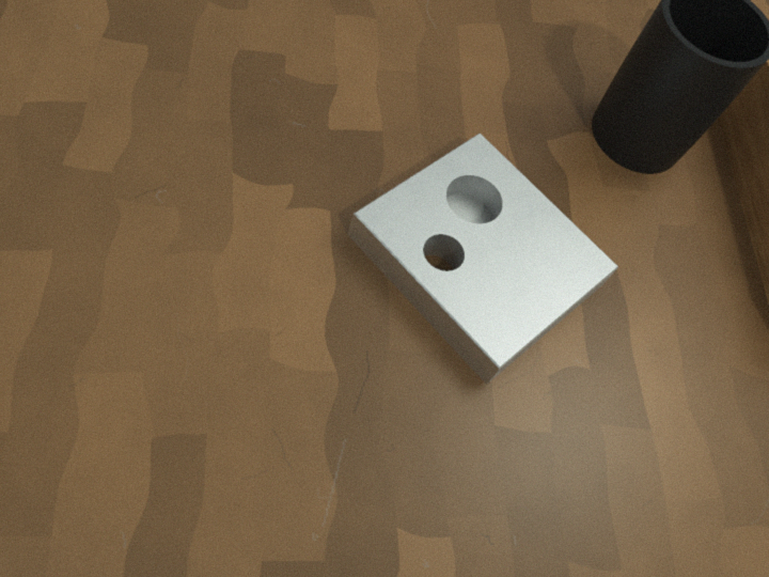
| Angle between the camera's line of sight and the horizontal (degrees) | 59 |
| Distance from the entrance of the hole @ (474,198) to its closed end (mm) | 12 |
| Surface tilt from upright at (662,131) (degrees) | 2 |
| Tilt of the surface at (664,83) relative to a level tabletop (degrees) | 90 |
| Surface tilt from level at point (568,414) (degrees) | 0 |
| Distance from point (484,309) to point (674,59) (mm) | 114 |
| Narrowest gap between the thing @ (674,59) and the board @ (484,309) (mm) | 50 |
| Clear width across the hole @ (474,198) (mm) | 22 |
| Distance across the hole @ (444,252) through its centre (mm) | 15 |
